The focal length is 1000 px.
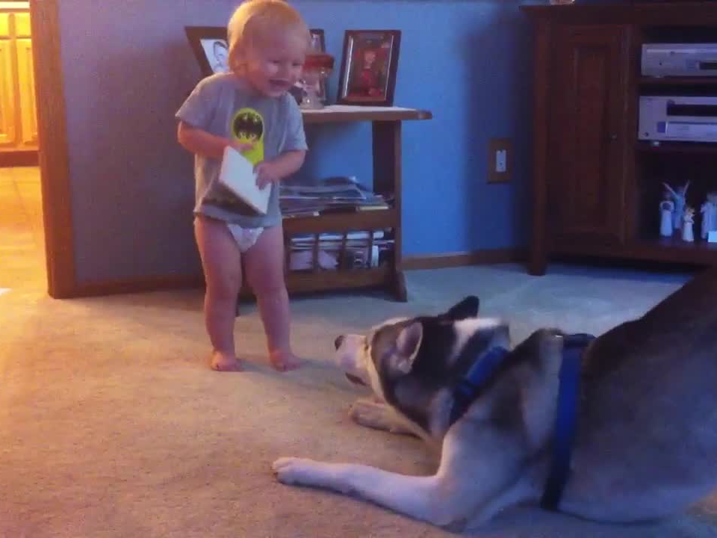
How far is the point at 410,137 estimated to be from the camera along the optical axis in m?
3.62

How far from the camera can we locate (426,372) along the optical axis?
1.68m

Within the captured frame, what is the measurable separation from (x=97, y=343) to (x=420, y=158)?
4.75 feet

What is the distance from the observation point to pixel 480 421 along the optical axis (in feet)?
5.20

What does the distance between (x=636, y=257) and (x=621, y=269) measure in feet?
0.51

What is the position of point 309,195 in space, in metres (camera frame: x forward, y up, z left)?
(3.15, 0.23, 0.15)

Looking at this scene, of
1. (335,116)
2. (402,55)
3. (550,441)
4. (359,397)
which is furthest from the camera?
(402,55)

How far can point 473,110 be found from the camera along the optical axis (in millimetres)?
3675

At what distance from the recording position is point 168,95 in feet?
10.7

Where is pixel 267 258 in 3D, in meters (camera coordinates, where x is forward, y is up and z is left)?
(2.53, 0.03, 0.23)

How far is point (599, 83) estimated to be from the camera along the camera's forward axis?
11.2 feet

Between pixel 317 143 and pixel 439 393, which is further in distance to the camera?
pixel 317 143

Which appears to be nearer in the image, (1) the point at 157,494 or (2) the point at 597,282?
(1) the point at 157,494

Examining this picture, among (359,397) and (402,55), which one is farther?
(402,55)

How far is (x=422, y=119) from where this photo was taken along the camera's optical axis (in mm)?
3191

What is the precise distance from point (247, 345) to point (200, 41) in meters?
0.98

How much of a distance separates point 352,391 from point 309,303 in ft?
2.86

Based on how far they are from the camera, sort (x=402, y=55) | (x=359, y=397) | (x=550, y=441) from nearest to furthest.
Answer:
(x=550, y=441) < (x=359, y=397) < (x=402, y=55)

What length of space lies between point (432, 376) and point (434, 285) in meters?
1.73

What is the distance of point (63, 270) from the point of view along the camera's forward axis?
322 centimetres

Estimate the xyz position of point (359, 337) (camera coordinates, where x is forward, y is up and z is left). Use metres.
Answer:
(1.90, -0.13, 0.00)

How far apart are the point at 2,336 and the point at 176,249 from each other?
0.74 metres

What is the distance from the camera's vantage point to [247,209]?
2.47 meters
